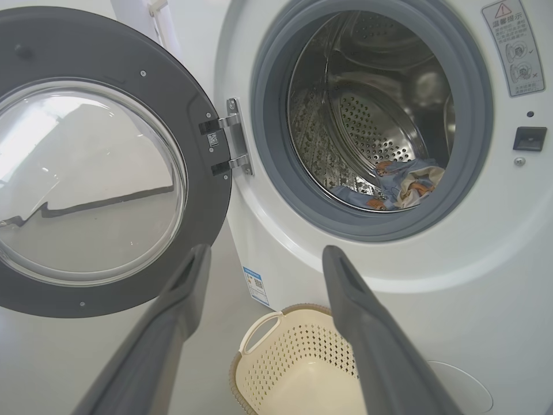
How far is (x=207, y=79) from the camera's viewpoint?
1.491ft

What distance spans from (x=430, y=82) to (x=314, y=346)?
1.767 ft

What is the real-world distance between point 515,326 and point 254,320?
51.2 cm

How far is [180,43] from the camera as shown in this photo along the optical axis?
45.8 cm

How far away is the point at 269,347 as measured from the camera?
1.651ft

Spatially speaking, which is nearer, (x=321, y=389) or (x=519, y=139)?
(x=519, y=139)

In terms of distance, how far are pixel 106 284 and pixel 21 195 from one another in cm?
18.0

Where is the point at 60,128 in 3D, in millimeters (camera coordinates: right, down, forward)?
(-273, -100, 332)

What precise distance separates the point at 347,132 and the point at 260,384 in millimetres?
536

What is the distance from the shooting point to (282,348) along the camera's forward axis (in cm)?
52.5

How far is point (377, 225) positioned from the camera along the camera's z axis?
40.4 cm

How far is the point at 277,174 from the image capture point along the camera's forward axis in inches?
18.75

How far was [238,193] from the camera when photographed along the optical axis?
0.549 meters

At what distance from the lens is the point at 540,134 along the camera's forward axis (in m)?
0.247

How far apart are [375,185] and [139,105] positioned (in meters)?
0.444

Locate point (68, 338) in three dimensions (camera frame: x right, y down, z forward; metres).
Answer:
(-0.569, 0.360, 0.719)

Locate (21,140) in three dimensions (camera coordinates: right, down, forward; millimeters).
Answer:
(-316, -83, 320)

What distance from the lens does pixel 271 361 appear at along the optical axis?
0.506m

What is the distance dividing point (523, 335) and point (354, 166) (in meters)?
0.401

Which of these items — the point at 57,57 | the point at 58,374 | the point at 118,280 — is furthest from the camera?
the point at 58,374

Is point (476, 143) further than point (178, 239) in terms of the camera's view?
No

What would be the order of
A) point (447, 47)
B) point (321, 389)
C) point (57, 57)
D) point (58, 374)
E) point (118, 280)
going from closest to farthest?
point (447, 47), point (57, 57), point (118, 280), point (321, 389), point (58, 374)

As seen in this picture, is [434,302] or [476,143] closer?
[476,143]
